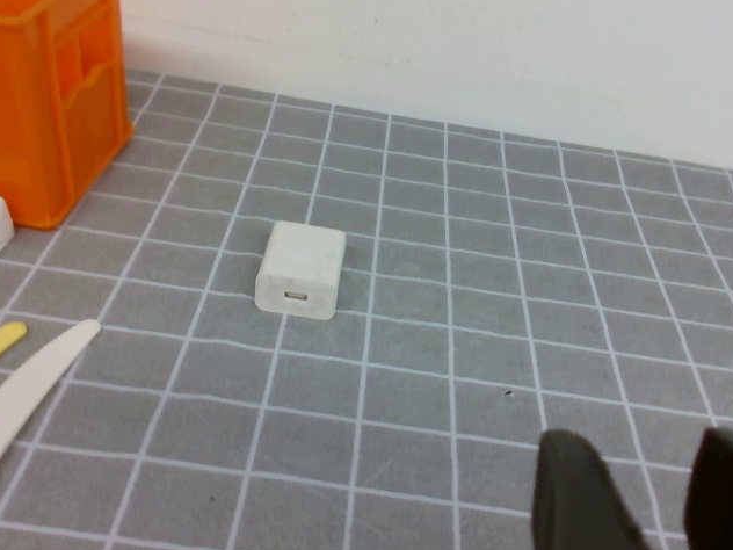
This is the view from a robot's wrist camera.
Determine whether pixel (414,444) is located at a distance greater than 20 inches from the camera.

no

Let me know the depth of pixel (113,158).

about 19.3 inches

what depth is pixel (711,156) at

about 23.3 inches

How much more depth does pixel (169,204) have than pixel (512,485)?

about 4.9 inches

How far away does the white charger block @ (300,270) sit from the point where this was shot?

about 15.3 inches

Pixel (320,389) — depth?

about 14.4 inches

